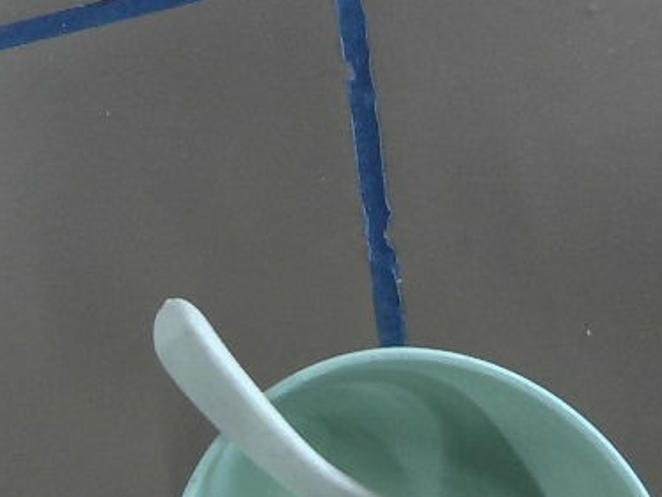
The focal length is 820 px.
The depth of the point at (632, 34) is 0.262 m.
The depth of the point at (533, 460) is 0.235 m.
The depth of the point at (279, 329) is 0.287 m.
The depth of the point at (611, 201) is 0.260 m.
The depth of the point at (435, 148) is 0.277 m.
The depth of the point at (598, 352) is 0.257 m.
